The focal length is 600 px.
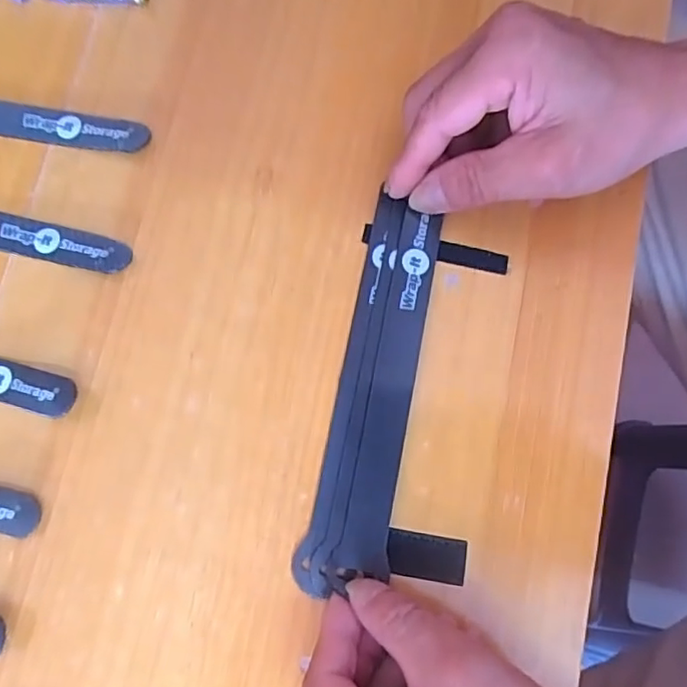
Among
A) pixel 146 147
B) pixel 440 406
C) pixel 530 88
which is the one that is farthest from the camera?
pixel 146 147

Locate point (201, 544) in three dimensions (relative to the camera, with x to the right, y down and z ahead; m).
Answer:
(-0.063, 0.090, 0.262)

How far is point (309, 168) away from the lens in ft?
1.012

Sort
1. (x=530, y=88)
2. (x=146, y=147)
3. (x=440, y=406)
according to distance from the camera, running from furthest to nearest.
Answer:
(x=146, y=147), (x=440, y=406), (x=530, y=88)

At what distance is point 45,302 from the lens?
0.947 feet

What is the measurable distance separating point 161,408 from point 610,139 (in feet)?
0.735

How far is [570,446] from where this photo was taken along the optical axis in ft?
0.891

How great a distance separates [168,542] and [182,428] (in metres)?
0.051

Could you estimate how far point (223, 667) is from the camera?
0.248m

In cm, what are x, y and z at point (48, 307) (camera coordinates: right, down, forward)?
(-14.1, -1.7, 28.8)

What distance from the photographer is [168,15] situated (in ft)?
1.096

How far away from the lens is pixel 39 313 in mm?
288

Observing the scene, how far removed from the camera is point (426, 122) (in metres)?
0.262

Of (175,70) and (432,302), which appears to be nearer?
(432,302)

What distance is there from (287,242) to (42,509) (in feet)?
0.552

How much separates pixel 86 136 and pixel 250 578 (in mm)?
232

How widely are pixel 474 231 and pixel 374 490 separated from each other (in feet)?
0.441

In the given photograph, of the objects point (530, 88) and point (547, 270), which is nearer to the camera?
point (530, 88)

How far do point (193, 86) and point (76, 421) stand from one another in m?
0.183

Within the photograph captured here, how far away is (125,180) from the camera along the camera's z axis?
30.6 cm

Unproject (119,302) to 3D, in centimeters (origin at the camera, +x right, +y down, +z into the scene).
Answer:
(-10.8, -1.9, 28.9)

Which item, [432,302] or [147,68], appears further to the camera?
[147,68]

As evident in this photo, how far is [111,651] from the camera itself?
9.87 inches
